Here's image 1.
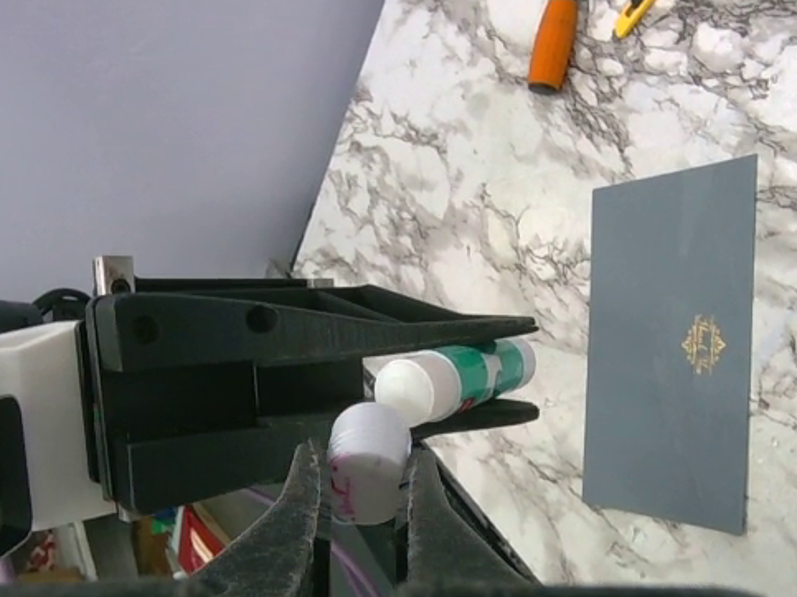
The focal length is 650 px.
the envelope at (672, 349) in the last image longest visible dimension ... 22 cm
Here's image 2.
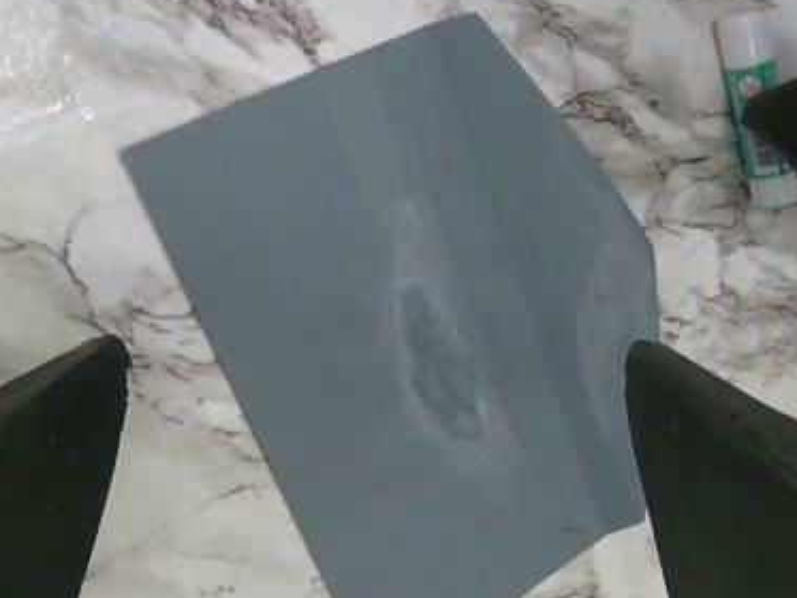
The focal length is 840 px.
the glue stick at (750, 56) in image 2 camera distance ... 35 cm
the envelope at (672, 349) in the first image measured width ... 11 cm
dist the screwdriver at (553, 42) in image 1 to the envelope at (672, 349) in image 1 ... 24 cm
